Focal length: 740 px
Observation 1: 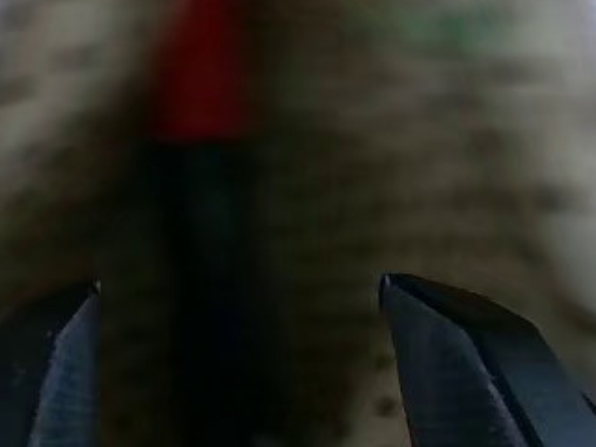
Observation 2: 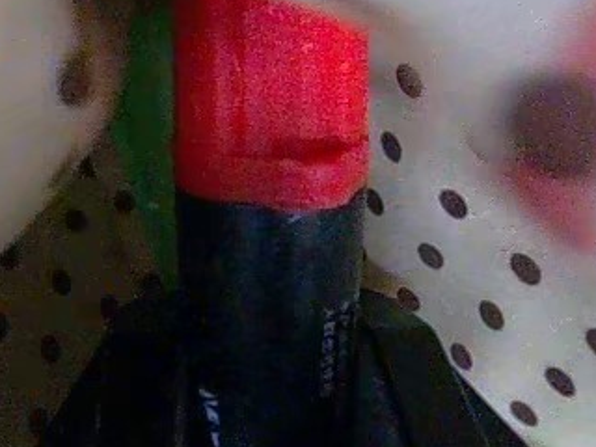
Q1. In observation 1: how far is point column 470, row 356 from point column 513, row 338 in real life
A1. 5 millimeters

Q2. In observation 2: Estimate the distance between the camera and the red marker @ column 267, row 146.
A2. About 67 millimeters from the camera.

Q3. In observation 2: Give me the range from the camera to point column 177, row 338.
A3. Point column 177, row 338 sits about 77 millimeters away.

